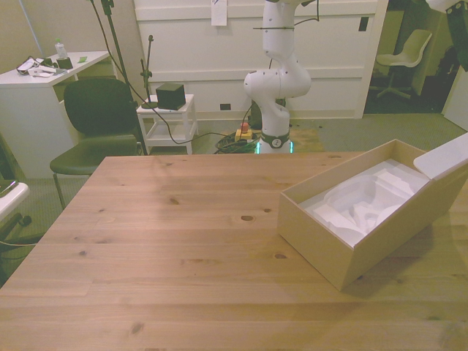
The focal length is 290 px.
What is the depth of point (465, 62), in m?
0.443
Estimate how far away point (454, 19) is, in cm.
44.6
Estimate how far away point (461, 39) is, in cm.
44.3
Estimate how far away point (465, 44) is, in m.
0.439
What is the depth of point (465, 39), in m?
0.438
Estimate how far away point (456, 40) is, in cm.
44.8
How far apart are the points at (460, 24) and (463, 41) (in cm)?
2.6
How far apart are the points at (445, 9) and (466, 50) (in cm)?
7.5
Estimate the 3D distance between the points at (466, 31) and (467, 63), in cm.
4.8
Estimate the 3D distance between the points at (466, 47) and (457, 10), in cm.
5.8
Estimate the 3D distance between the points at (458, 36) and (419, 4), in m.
0.260
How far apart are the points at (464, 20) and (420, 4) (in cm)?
25.3
